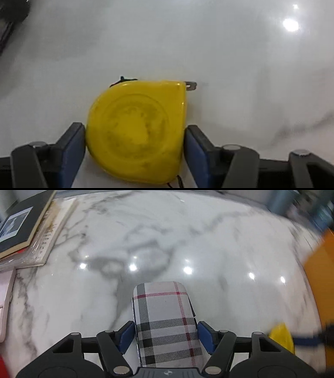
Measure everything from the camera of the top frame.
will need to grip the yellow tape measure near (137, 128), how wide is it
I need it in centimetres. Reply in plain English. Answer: To fit around the yellow tape measure near (137, 128), the fingers should spread 4.2 centimetres.
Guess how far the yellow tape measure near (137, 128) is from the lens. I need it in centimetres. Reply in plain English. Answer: The depth of the yellow tape measure near (137, 128) is 13.4 centimetres.
